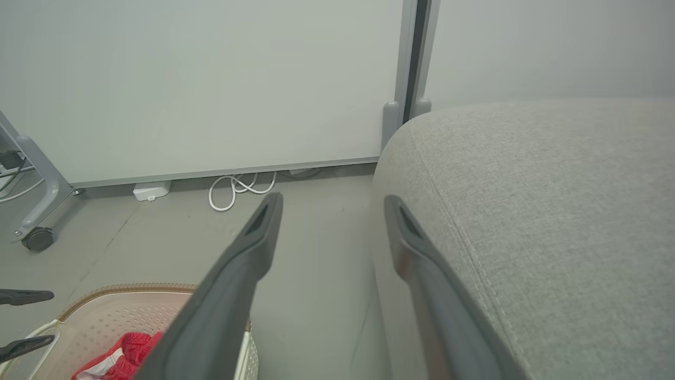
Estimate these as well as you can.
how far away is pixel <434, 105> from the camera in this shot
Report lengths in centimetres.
65.1 cm

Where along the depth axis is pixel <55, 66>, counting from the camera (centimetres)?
52.7 cm

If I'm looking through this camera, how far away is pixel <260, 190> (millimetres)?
774 mm

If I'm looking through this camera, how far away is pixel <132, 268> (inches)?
23.2 in

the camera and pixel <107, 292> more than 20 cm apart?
Yes

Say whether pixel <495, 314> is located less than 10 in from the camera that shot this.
Yes

